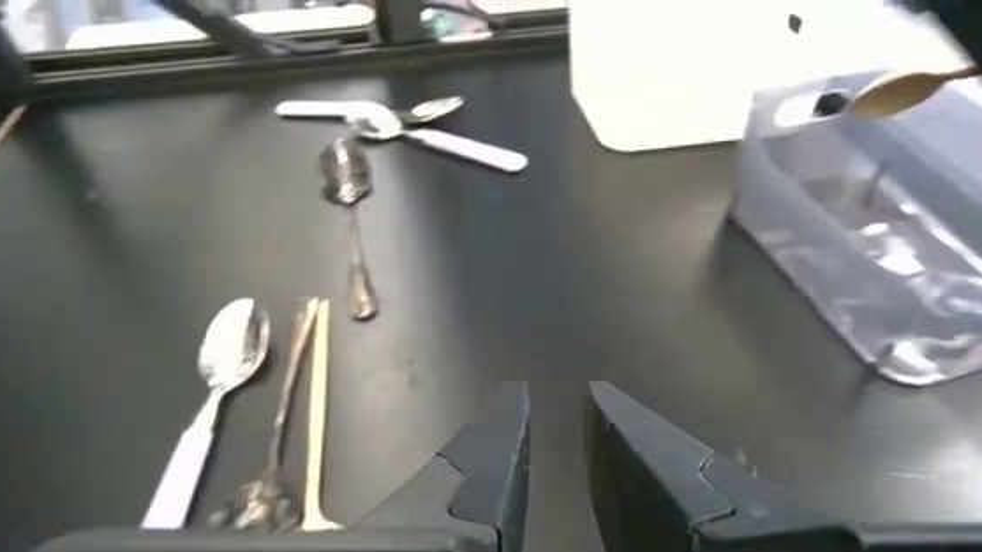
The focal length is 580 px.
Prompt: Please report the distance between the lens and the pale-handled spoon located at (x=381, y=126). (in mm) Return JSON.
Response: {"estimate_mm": 470}

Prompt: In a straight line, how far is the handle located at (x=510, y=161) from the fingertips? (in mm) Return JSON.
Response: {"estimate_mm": 359}

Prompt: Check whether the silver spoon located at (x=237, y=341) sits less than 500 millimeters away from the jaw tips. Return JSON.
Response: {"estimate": true}

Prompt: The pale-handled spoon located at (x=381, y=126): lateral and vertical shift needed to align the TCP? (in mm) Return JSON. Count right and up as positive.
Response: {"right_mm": -120, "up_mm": 35}

